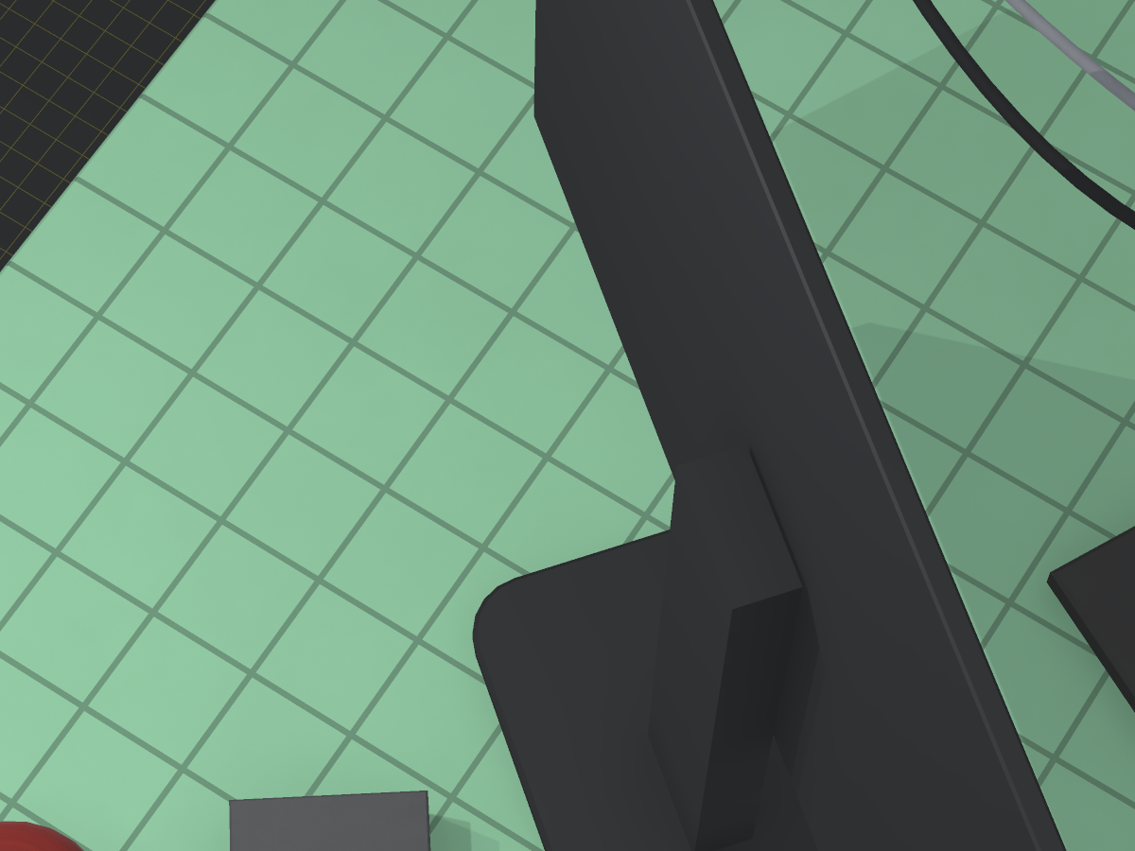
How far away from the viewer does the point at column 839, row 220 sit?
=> 5.3 feet.
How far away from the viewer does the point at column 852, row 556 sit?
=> 3.8 feet.
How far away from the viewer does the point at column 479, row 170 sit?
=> 5.3 feet.
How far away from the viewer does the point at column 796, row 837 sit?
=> 4.9 feet.
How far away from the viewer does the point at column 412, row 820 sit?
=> 4.8 feet.
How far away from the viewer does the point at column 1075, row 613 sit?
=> 5.0 feet.
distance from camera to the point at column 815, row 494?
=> 3.9 feet.
